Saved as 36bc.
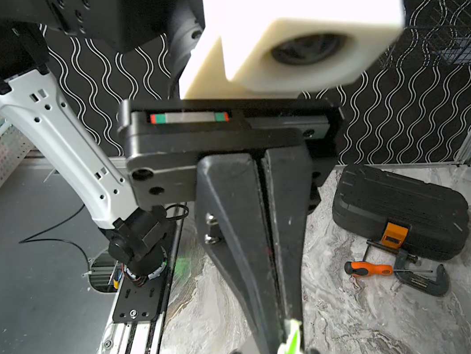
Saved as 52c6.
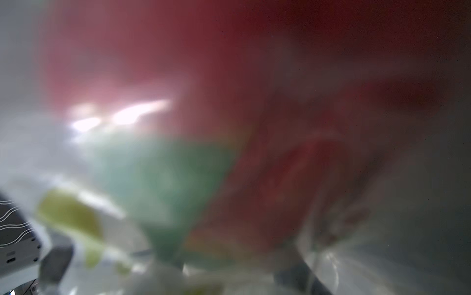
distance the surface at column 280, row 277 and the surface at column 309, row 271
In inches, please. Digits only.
1.1

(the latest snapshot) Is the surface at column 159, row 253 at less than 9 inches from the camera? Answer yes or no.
Yes

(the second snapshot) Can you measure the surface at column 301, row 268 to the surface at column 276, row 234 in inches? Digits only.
0.8

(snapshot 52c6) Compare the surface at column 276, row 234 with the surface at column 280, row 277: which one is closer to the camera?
surface at column 280, row 277

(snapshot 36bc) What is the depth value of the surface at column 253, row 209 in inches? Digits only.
4.6

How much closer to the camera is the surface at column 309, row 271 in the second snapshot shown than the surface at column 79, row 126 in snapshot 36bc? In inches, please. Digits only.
12.5

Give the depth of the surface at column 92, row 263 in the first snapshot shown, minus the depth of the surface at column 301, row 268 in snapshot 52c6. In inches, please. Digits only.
19.5

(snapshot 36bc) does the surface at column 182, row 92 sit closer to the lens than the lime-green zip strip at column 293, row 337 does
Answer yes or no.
No

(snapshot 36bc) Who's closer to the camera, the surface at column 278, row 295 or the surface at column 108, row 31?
surface at column 278, row 295

